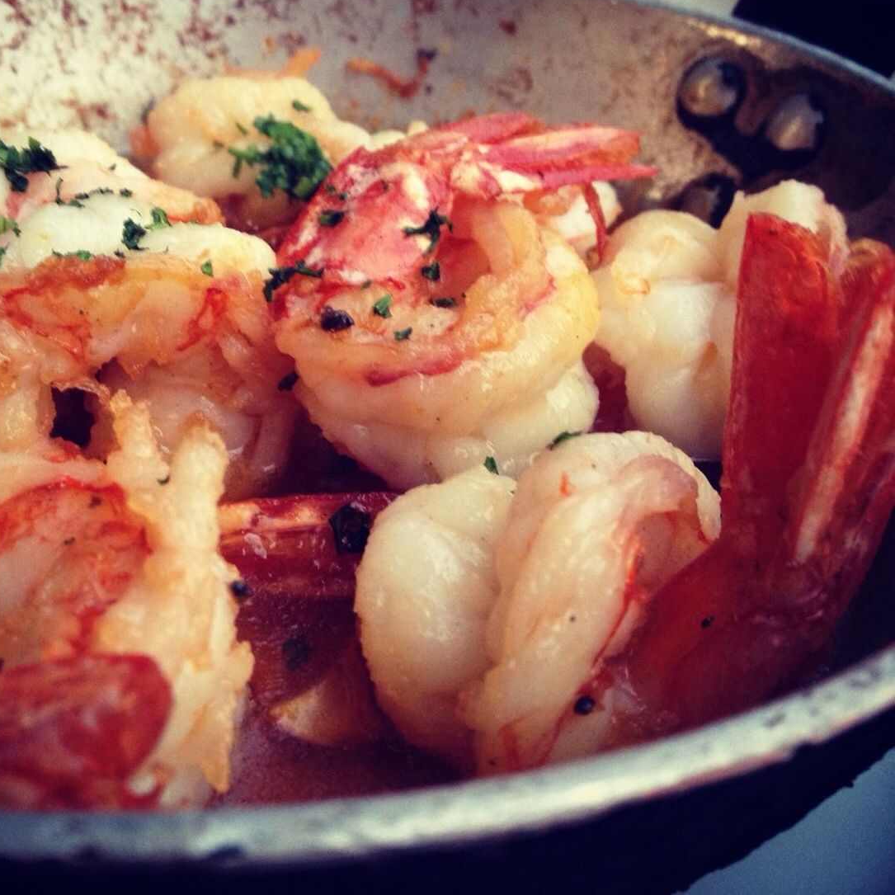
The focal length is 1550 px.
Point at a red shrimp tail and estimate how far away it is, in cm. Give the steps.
Location: (776, 365)
Edge pixels: (764, 529), (794, 226)
Apparent size = √((794 - 764)² + (529 - 226)²) = 304 px
Physical size ≈ 3.4 cm
Distance from the camera = focal length × physical size / apparent size = 1550 × 3.4 / 304 = 17.3 cm
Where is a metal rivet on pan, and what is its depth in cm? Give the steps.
Location: (711, 88)
Edge pixels: (678, 102), (744, 75)
Apparent size = √((744 - 678)² + (102 - 75)²) = 71 px
Physical size ≈ 1.2 cm
Distance from the camera = focal length × physical size / apparent size = 1550 × 1.2 / 71 = 26.2 cm
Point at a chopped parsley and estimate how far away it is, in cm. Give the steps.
Location: (284, 160)
Edge pixels: (229, 146), (325, 178)
Apparent size = √((325 - 229)² + (178 - 146)²) = 101 px
Physical size ≈ 1.6 cm
Distance from the camera = focal length × physical size / apparent size = 1550 × 1.6 / 101 = 24.6 cm
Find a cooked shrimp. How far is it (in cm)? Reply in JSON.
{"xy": [106, 353], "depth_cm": 20.1}
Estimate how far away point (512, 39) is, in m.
0.278
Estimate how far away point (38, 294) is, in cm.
19.6
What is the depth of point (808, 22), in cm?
28.1
